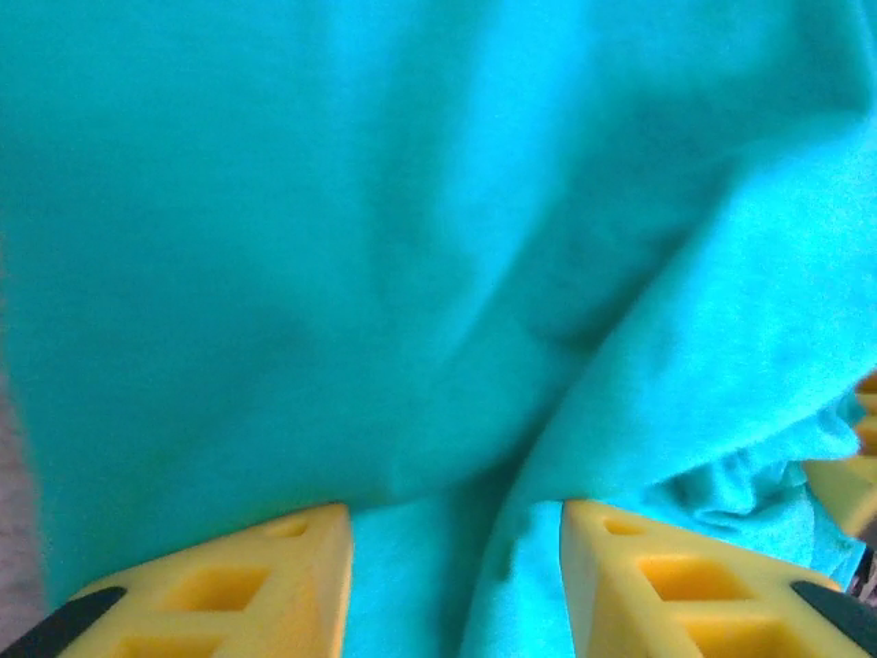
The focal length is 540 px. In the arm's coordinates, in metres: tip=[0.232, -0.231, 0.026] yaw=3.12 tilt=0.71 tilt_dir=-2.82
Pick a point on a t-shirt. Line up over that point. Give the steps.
T-shirt: at (410, 206)
Spot straight below the gripper: (437, 521)
Gap right in the image ≈ -0.004 m
Gap up in the image ≈ 0.055 m
Image right, in the arm's axes = (cos(yaw), sin(yaw)) = (cos(3.12), sin(3.12)) = (-1.000, 0.022)
Image up, in the arm's axes = (-sin(yaw), cos(yaw)) = (-0.022, -1.000)
Move = gap right · image right + gap up · image up = -0.004 · (-1.000, 0.022) + 0.055 · (-0.022, -1.000) = (0.003, -0.055) m
Goal = tip + move = (0.232, -0.231) + (0.003, -0.055) = (0.235, -0.286) m
Length of the move = √(0.003² + (-0.055)²) = 0.055 m
Lined up to begin with (within 0.02 m)? 0.055 ≥ 0.02, so no
